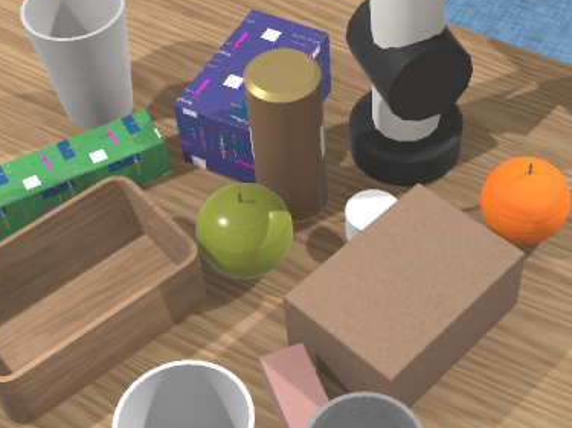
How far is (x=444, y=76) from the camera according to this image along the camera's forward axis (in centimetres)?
76.8

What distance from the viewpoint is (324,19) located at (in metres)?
0.975

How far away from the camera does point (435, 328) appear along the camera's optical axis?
0.682 metres

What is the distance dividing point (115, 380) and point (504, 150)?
354 mm

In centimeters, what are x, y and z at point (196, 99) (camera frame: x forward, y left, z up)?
(82.4, 6.8, 8.6)

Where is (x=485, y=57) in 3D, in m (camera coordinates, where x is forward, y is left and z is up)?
(0.930, -0.172, 0.135)

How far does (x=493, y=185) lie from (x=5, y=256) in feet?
1.144

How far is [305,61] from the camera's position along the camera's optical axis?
0.741 meters

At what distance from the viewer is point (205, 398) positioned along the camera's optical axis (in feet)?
2.124

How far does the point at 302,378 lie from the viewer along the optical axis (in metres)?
0.696

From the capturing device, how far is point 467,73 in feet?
2.542

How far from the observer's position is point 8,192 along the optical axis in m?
0.814

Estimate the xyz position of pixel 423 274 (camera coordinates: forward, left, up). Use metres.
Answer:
(0.709, -0.090, -0.040)

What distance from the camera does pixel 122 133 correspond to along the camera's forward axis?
33.32 inches

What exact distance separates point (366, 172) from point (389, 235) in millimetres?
120
